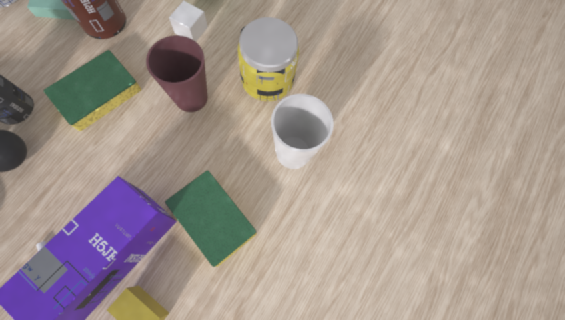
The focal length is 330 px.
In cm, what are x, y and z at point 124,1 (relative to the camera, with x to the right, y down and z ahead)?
(-26.5, -26.7, 55.5)

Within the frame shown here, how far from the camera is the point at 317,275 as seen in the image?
1.459ft

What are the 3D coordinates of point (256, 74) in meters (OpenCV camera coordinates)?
(-0.035, -0.115, 0.443)

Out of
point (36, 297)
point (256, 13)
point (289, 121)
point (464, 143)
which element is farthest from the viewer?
point (256, 13)

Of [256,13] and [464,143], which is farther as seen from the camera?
[256,13]

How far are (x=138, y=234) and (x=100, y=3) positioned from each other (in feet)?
1.099

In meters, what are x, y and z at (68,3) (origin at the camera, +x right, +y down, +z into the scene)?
(-0.294, -0.215, 0.454)

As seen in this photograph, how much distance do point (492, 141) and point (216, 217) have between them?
0.440m

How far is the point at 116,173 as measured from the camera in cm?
46.9

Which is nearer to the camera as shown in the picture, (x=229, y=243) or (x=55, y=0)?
(x=229, y=243)

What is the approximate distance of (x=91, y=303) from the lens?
1.279 ft

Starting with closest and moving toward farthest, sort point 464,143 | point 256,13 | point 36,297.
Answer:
point 36,297, point 464,143, point 256,13

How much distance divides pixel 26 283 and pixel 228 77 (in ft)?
1.195

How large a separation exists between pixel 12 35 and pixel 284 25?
43.8cm

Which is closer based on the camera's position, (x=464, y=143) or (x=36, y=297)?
(x=36, y=297)

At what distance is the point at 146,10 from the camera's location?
552 millimetres

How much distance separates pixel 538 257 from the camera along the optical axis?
471 mm

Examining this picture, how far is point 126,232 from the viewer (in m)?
0.361

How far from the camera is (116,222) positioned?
14.29 inches

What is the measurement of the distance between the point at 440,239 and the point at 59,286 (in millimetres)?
472

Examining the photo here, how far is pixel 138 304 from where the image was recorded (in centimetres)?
38.2

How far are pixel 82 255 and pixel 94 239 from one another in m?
0.020

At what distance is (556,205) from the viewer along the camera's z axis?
1.628 feet
